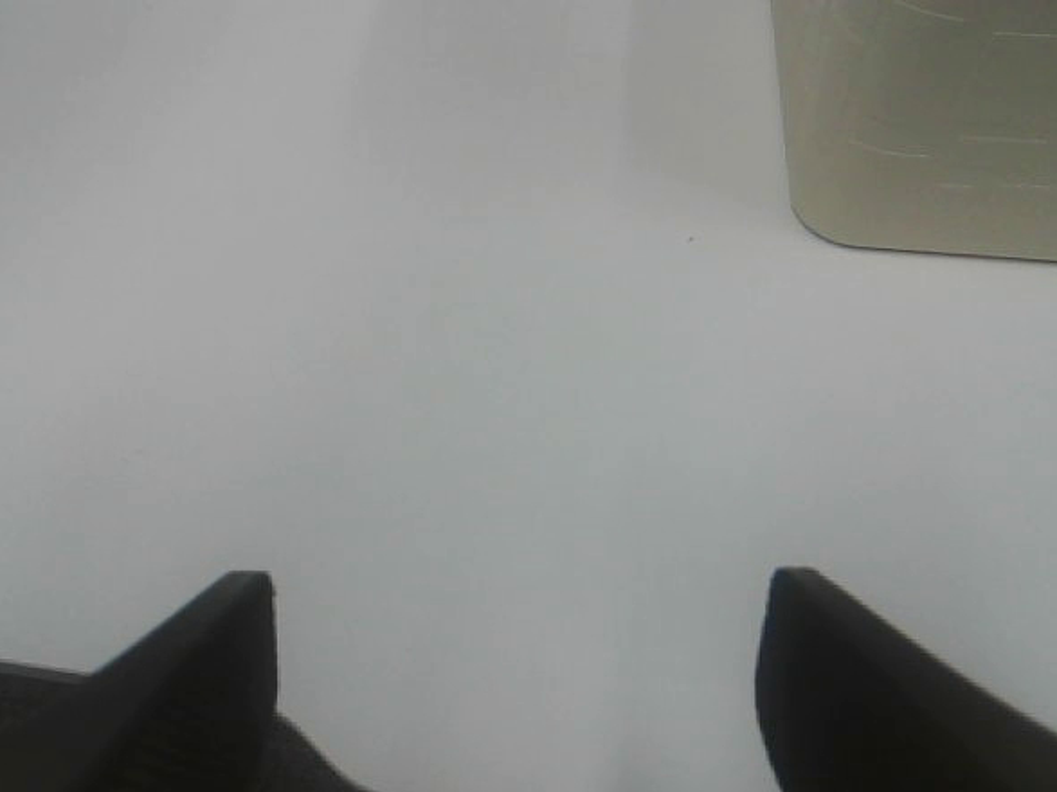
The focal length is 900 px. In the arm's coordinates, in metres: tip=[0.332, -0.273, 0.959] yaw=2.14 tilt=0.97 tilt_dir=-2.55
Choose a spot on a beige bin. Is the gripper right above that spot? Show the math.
Beige bin: at (939, 116)
Going straight down, the gripper lands: below the picture
Offset right in the picture: about 0.177 m
Offset up in the picture: about 0.269 m
Picture right, in the arm's axes = (cos(yaw), sin(yaw)) = (cos(2.14), sin(2.14)) = (-0.539, 0.842)
Picture up, in the arm's axes = (-sin(yaw), cos(yaw)) = (-0.842, -0.539)
Move = offset right * picture right + offset up * picture up = 0.177 * (-0.539, 0.842) + 0.269 * (-0.842, -0.539) = (-0.322, 0.004) m
Goal = tip + move = (0.332, -0.273) + (-0.322, 0.004) = (0.010, -0.269) m
Distance to move = sqrt((-0.322)^2 + 0.004^2) = 0.322 m
Lined up (within 0.02 m)? 0.322 >= 0.02, so no
